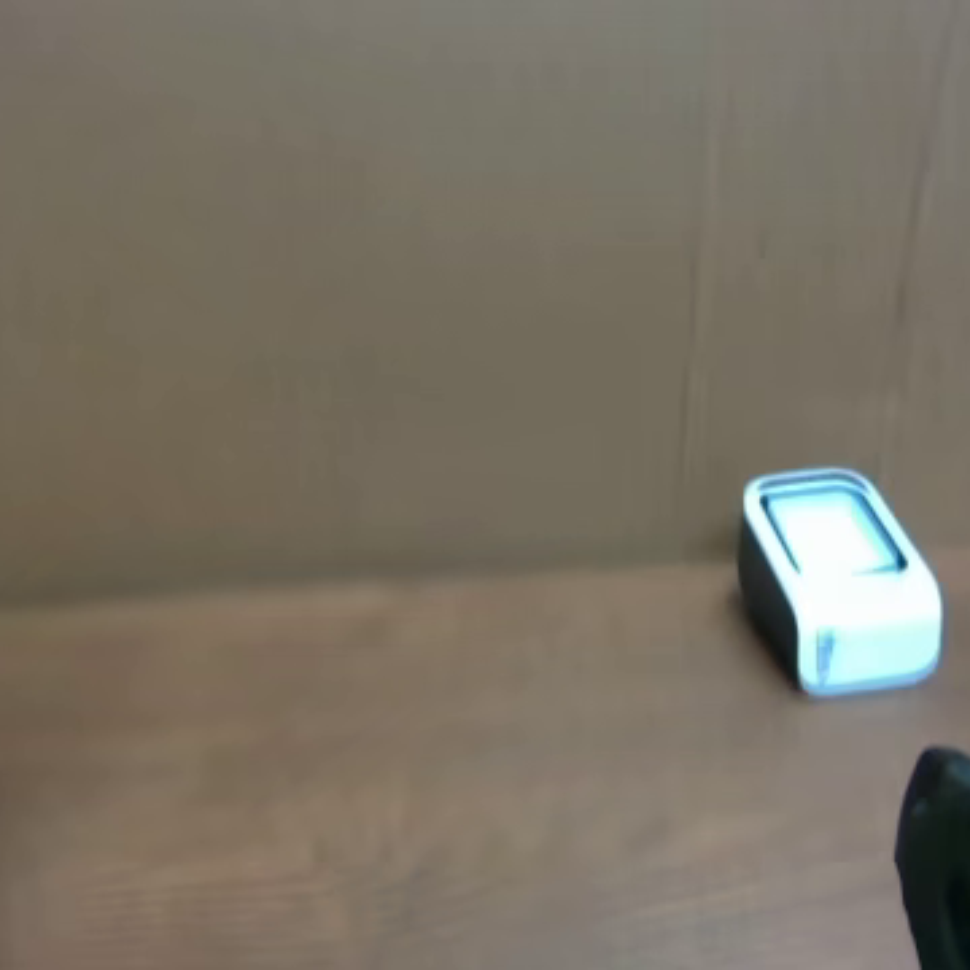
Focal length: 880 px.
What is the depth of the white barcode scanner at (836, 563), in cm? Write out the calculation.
Actual span ≈ 14.6 cm
Edge pixels: (823, 470), (854, 691)
Apparent span = √((854 - 823)² + (691 - 470)²) = 223 px
Depth = focal length · actual span / apparent span = 880 · 14.6 / 223 = 57.6 cm
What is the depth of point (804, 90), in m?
0.54
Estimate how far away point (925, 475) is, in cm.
65.1
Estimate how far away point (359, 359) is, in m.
0.62
